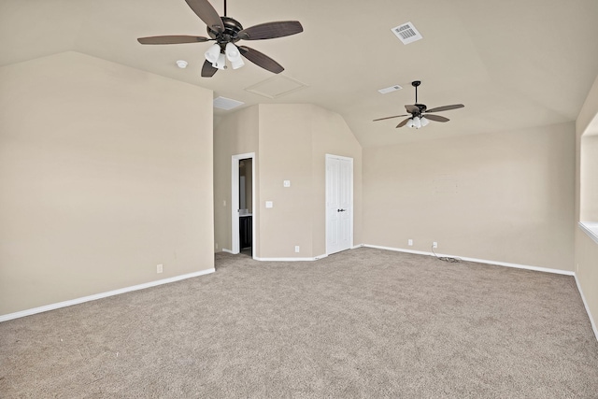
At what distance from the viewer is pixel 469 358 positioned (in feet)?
7.27

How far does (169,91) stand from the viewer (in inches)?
161

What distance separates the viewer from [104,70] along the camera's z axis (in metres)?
3.51

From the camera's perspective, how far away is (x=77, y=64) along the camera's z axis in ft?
10.9

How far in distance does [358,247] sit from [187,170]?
420cm

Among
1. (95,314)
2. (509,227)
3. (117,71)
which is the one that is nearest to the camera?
(95,314)

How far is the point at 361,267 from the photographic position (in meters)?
4.89

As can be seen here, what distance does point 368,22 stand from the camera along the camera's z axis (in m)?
2.69

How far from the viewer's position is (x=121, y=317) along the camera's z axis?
296cm

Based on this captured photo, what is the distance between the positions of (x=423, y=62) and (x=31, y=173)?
4725 millimetres

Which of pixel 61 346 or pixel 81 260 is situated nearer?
pixel 61 346

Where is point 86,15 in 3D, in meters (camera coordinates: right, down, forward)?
(-2.00, -1.73, 2.60)

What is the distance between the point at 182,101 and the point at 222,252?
3274 mm

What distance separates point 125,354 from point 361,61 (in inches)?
154

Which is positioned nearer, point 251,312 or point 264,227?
point 251,312

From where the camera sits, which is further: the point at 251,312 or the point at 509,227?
the point at 509,227

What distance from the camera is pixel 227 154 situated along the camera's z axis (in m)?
6.05

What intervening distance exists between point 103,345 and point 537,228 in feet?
20.3

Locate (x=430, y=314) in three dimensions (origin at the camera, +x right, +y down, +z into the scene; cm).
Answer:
(143, 125, 301)

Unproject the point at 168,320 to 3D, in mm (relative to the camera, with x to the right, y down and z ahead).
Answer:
(-1354, 1261, 2879)

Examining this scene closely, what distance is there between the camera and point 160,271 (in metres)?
4.02

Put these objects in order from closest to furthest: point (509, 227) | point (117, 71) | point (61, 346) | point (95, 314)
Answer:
point (61, 346) < point (95, 314) < point (117, 71) < point (509, 227)

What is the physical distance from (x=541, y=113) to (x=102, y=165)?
251 inches
